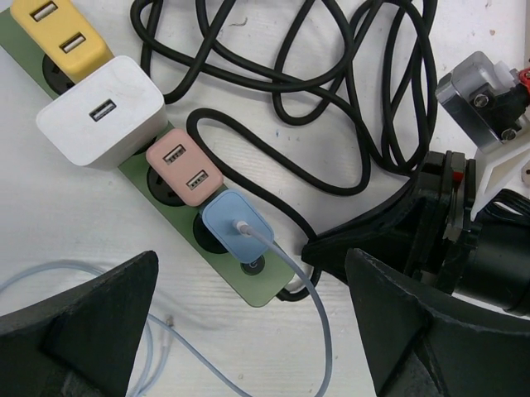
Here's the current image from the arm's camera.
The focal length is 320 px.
Between saying the pink charger is on the photo's right and saying it is on the photo's left, which is the mistake, the second or the first?
the first
Was the camera aimed too far left to have the pink charger centred?
no
Suppose the image is rotated so its left edge becomes the top edge. Would the blue plug at (230, 207) be below or above the yellow plug at (54, 24)?
below
If a robot asked for the item further left, in the camera's view, chose wrongly, which did it take, the blue plug at (230, 207) or the yellow plug at (54, 24)?
the blue plug
If you index the photo as a matrix with rows counted from the top, does the pink charger sit in a later row than the yellow plug at (54, 24)?
yes
